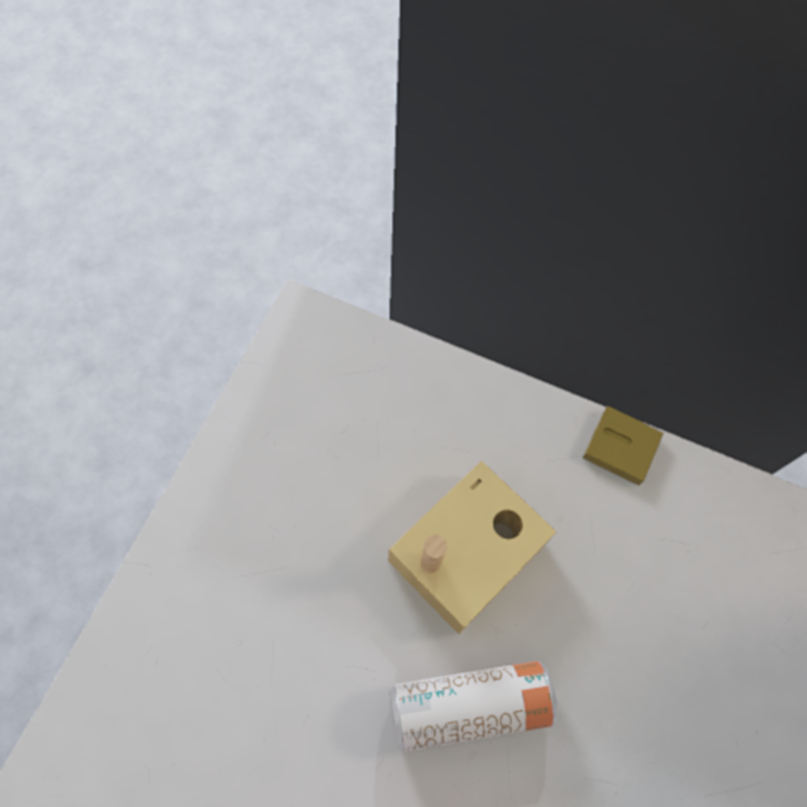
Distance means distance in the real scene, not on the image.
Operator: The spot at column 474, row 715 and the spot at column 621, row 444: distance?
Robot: 11.6 inches.
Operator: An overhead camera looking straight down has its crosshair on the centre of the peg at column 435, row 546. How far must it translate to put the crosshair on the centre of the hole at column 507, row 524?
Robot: 3.0 inches.
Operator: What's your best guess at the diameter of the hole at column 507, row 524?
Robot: 1.1 inches.
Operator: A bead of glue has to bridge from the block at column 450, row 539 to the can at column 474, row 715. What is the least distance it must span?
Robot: 1.4 inches.
